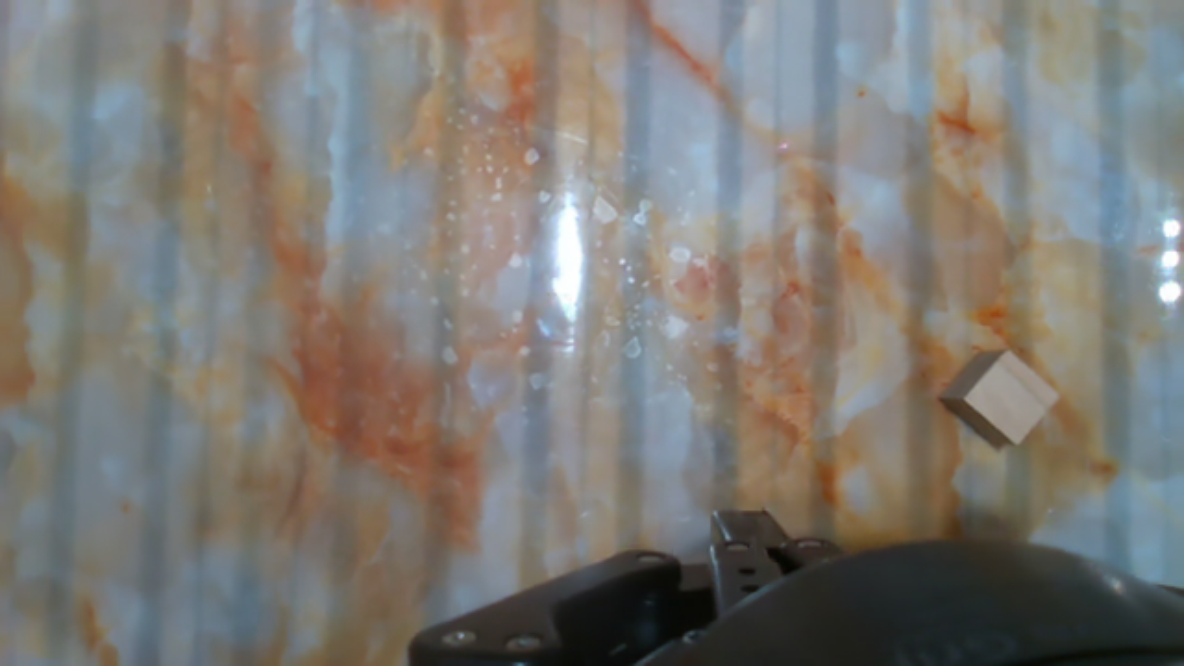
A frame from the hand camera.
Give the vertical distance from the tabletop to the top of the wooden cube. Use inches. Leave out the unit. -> 1.3
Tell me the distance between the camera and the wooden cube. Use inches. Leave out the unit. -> 14.3
